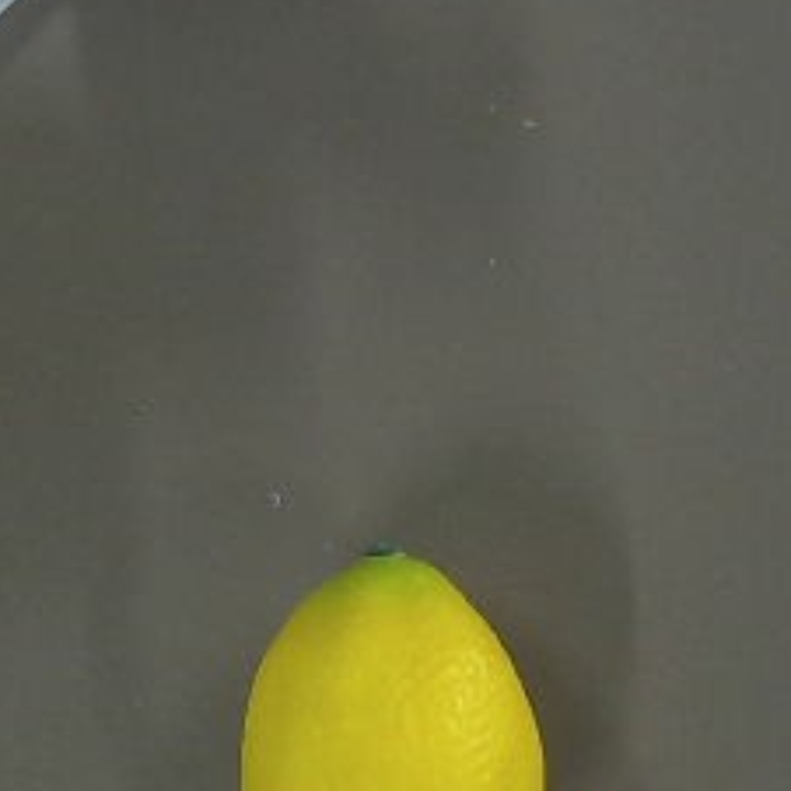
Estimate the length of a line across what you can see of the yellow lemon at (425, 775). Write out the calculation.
Physical size ≈ 6.3 cm
Edges: (243, 775), (540, 775)
Size in the image = 540 − 243 = 297 px
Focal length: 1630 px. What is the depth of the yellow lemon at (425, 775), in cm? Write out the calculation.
Distance from the camera = focal length × physical size ÷ size in the image = 1630 × 6.3 ÷ 297 = 34.6 cm
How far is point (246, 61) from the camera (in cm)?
41.4
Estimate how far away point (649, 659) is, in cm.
38.3
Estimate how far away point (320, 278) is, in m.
0.404
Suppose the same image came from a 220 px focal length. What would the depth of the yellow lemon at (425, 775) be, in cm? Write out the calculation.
Distance from the camera = focal length × physical size ÷ size in the image = 220 × 6.3 ÷ 297 = 4.7 cm
